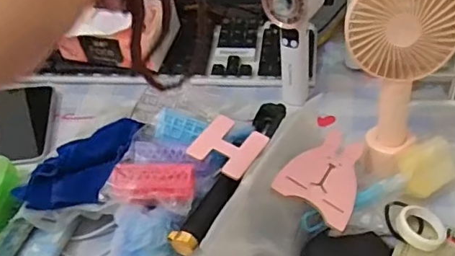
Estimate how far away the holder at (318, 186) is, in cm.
49.0
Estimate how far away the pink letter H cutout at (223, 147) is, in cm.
49.0
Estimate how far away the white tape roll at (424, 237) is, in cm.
46.8
